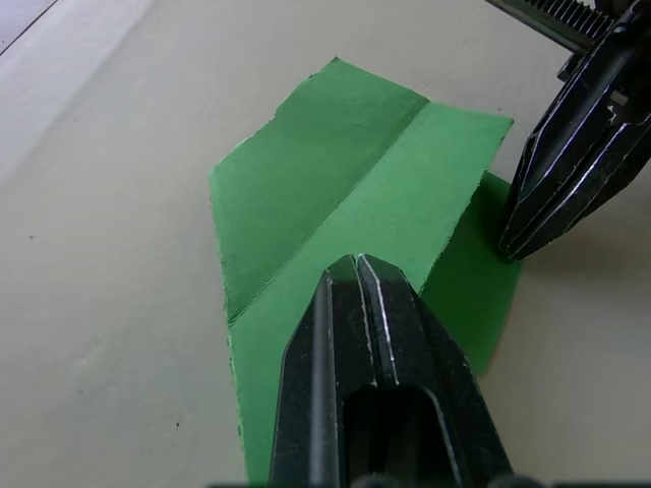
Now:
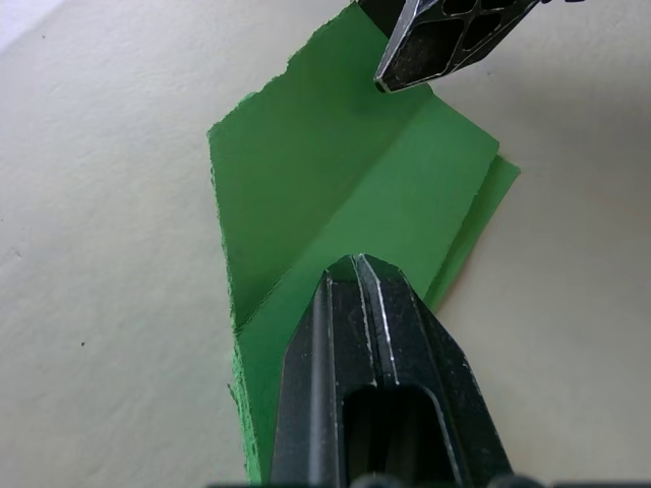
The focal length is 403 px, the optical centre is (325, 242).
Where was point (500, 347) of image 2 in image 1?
[570, 389]
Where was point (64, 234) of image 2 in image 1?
[143, 325]
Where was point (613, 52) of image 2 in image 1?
hidden
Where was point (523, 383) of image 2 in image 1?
[597, 423]
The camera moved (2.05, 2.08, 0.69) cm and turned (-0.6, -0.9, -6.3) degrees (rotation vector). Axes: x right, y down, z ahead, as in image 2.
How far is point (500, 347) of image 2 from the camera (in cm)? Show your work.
Same point in image 1: (570, 389)
Lens distortion: small
With the camera's turn undone = (570, 389) rotated by (0.6, 0.9, 6.3) degrees = (560, 412)
Shift in y = 412 - 347 = 65 px
Pixels from centre = 412 - 242 = 170 px
Depth = (focal length × move down - pixels from centre × move ahead) / shift = (403 × 2.08 - 170 × 0.69) / 65 = (838.24 - 117.3) / 65 = 720.94 / 65 = 11.1 cm
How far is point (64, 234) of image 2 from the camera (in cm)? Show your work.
Same point in image 1: (143, 325)
Lens distortion: small
With the camera's turn undone = (143, 325) rotated by (0.6, 0.9, 6.3) degrees = (143, 300)
Shift in x = 143 - 64 = 79 px
Pixels from centre = 143 - 325 = -182 px
Depth = (focal length × move right - pixels from centre × move ahead) / shift = (403 × 2.05 - (-182) × 0.69) / 79 = (826.15 - (-125.58)) / 79 = 951.73 / 79 = 12.0 cm
